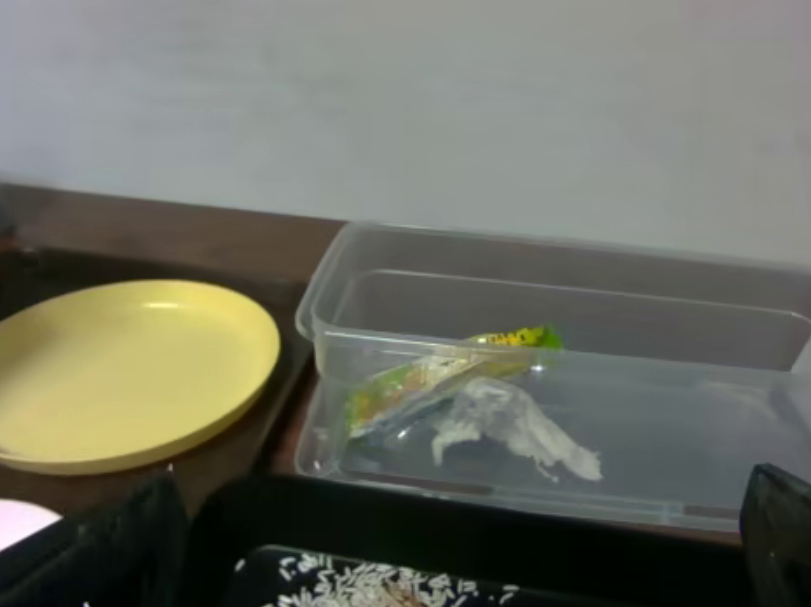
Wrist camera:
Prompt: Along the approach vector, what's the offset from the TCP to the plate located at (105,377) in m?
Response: 0.232m

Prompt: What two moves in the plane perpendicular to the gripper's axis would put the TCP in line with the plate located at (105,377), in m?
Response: left by 0.220m / down by 0.114m

